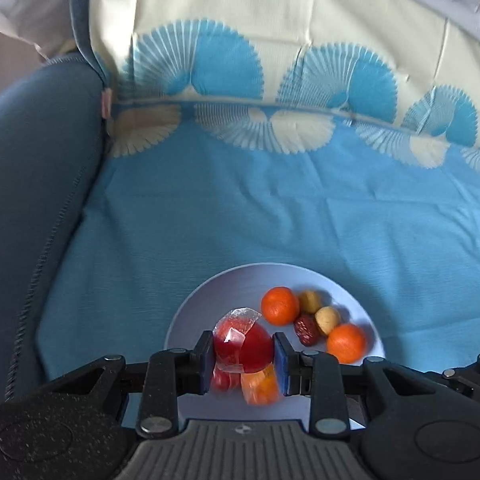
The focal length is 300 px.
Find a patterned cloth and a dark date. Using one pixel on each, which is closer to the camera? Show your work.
Patterned cloth: pixel (334, 208), depth ≈ 39.5 cm
Dark date: pixel (305, 330), depth ≈ 26.5 cm
Depths: 26.5 < 39.5
Closer: dark date
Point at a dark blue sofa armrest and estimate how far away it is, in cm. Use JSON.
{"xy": [6, 200], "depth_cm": 21.3}
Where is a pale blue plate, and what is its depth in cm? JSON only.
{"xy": [214, 292], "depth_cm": 27.7}
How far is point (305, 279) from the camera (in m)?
0.29
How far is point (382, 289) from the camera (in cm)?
32.0
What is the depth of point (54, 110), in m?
0.30
